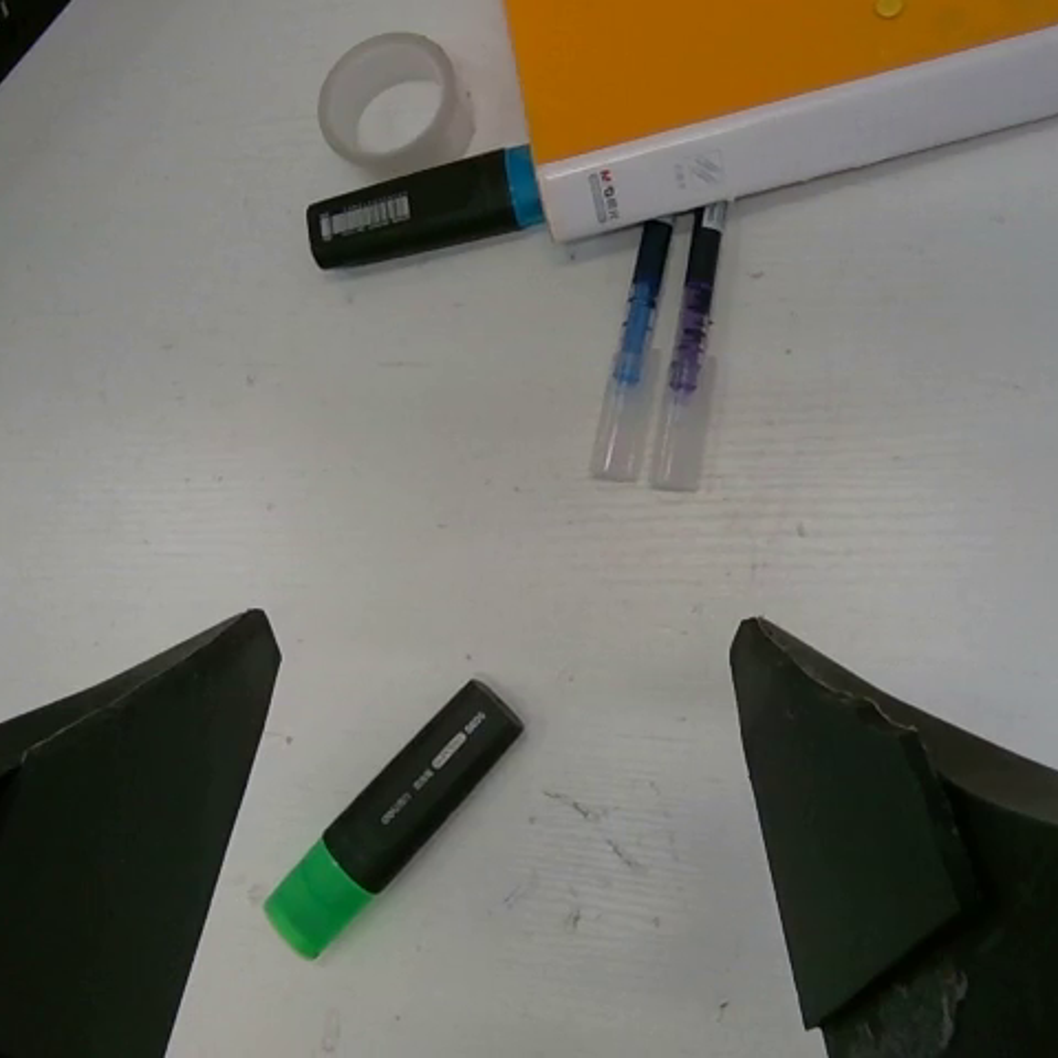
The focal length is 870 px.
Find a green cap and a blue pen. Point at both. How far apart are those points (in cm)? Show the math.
Green cap: pixel (314, 902), depth ≈ 27.9 cm
Blue pen: pixel (618, 450), depth ≈ 28.3 cm
Offset across the image ≈ 17.7 cm
Depth offset = 28.3 - 27.9 = 0.4 cm
Straight-line distance = √(offset across the image² + depth offset²) = √(17.7² + 0.4²) = 17.7 cm
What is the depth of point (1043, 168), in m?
0.259
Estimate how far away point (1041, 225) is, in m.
0.257
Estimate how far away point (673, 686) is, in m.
0.272
